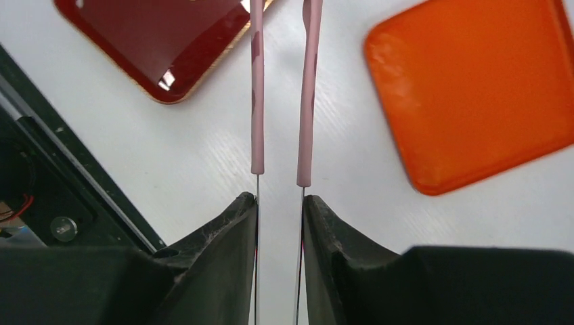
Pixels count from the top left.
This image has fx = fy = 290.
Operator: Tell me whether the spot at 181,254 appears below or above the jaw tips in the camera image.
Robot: below
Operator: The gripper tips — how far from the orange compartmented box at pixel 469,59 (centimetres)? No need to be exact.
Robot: 26
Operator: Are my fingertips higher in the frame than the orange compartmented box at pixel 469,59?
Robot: no
